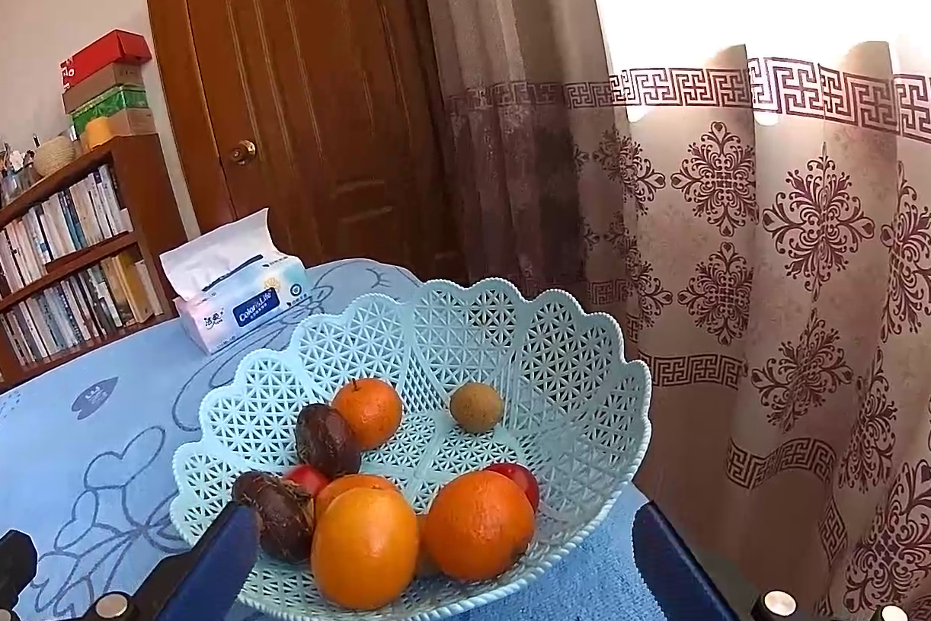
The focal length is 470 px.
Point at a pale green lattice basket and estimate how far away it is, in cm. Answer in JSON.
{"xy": [523, 349], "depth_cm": 26.2}
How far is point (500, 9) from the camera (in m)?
0.67
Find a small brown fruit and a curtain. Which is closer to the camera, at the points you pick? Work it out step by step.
Small brown fruit: at (475, 406), depth: about 23.9 cm
Curtain: at (828, 296), depth: about 33.9 cm
Depths: 23.9 < 33.9
Answer: small brown fruit
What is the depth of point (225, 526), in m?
0.09
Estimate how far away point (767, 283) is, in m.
0.35
